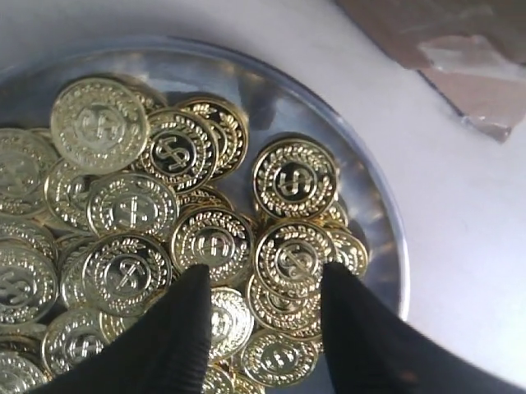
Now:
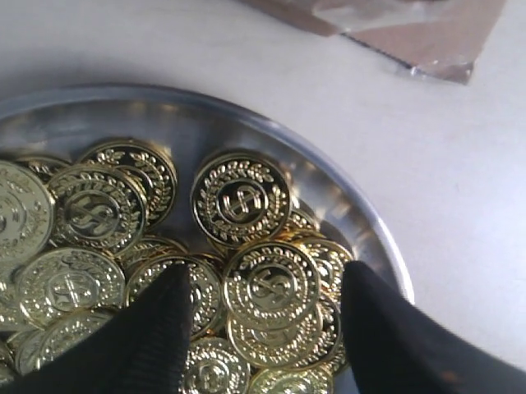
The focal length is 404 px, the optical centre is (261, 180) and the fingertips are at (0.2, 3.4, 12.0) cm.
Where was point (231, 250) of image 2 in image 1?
[272, 220]
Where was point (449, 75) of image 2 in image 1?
[490, 131]
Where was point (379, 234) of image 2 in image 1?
[399, 249]
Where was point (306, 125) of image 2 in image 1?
[364, 135]
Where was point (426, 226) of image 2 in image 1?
[435, 254]
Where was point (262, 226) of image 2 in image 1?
[304, 208]
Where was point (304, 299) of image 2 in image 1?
[319, 279]
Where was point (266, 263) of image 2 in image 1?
[298, 239]
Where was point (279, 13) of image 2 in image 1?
[380, 38]
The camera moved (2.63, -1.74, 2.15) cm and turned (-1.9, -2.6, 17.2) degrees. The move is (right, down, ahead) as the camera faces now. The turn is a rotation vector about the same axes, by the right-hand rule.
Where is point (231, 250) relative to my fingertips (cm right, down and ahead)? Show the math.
In image 1: (272, 220)
Lens distortion: small
Corrected for the turn = (272, 220) rotated by (1.9, 2.6, -17.2) degrees = (299, 199)
Shift in x = 299 - 231 = 68 px
Pixels from centre = 299 - 261 = 38 px
Depth = (focal length * move right - pixels from centre * move ahead) / shift = (404 * 2.63 - 38 * 2.15) / 68 = (1062.52 - 81.7) / 68 = 980.82 / 68 = 14.4 cm
Right of the camera = (x - centre x) * depth / focal length = (231 - 261) * 14.4 / 404 = -1.1 cm
Down from the camera = (y - centre y) * depth / focal length = (250 - 180) * 14.4 / 404 = 2.5 cm
Offset = (right, down, depth) - fingertips = (-1.1, 2.5, 14.4) - (0.2, 3.4, 12.0) = (-1.3, -0.9, 2.4) cm
Between the fingers? no
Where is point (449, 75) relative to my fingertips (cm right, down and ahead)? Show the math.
In image 1: (490, 131)
Lens distortion: small
Corrected for the turn = (490, 131) rotated by (1.9, 2.6, -17.2) degrees = (489, 45)
Shift in x = 489 - 449 = 40 px
Pixels from centre = 489 - 261 = 228 px
Depth = (focal length * move right - pixels from centre * move ahead) / shift = (404 * 2.63 - 228 * 2.15) / 40 = (1062.52 - 490.2) / 40 = 572.32 / 40 = 14.3 cm
Right of the camera = (x - centre x) * depth / focal length = (449 - 261) * 14.3 / 404 = 6.7 cm
Down from the camera = (y - centre y) * depth / focal length = (75 - 180) * 14.3 / 404 = -3.7 cm
Offset = (right, down, depth) - fingertips = (6.7, -3.7, 14.3) - (0.2, 3.4, 12.0) = (6.5, -7.1, 2.3) cm
Between the fingers? no
